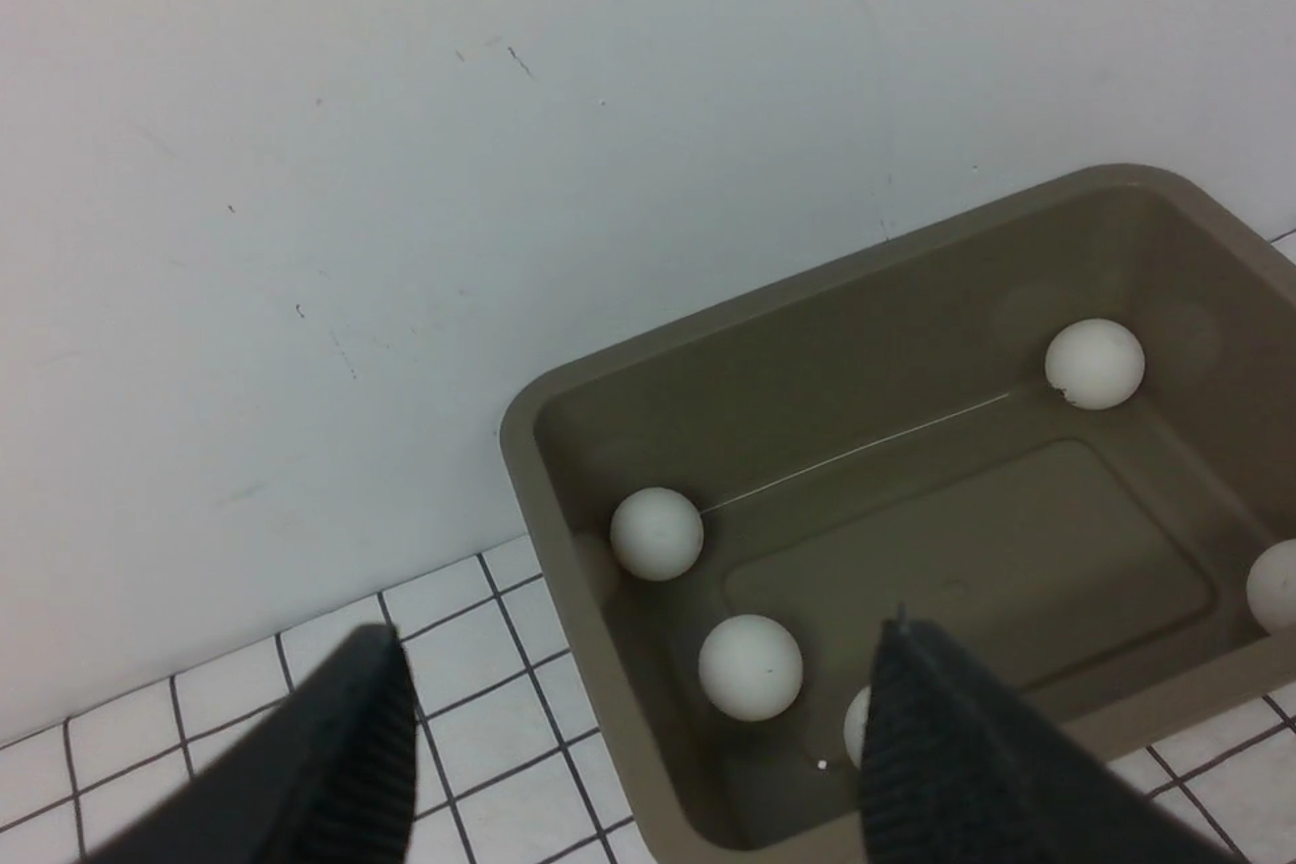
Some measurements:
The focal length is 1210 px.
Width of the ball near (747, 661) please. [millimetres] 38 mm
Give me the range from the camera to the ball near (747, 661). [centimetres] 44.1 cm
